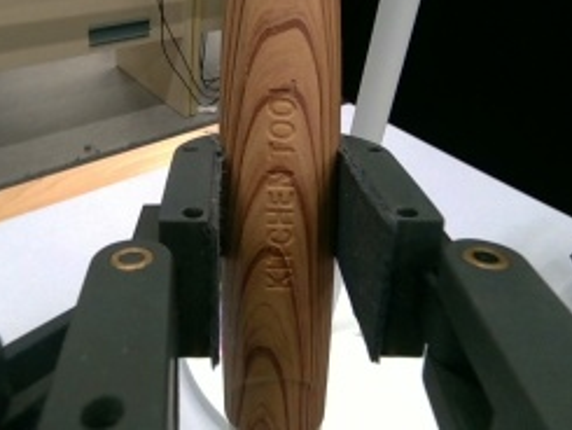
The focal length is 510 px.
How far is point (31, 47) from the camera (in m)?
1.459
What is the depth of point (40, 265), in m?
0.428
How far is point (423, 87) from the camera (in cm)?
135.9
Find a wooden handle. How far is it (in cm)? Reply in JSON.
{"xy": [281, 64], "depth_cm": 9.2}
